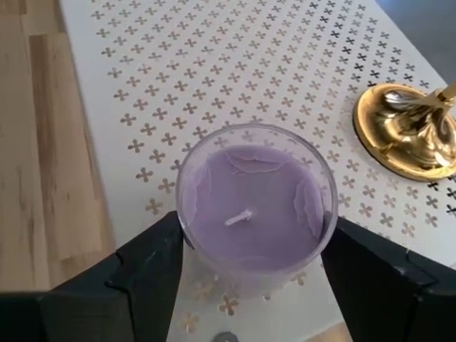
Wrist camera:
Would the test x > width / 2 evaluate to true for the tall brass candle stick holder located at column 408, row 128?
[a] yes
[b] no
a
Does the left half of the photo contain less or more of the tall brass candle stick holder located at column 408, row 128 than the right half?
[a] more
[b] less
b
